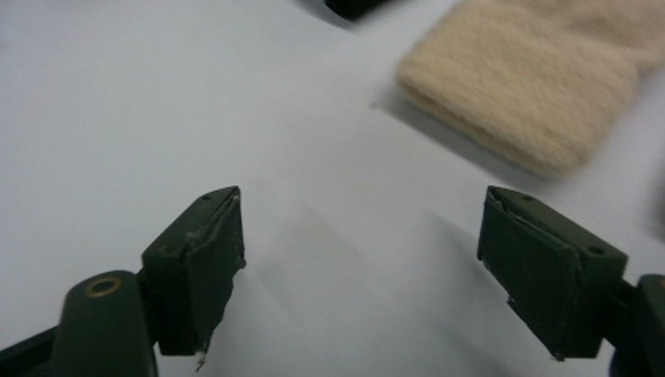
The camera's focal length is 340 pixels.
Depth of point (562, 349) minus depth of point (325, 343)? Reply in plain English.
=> Looks like -3.6 cm.
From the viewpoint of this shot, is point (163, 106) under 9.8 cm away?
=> No
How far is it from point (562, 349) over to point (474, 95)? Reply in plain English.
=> Looks like 8.4 cm.
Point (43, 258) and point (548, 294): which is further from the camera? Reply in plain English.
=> point (43, 258)
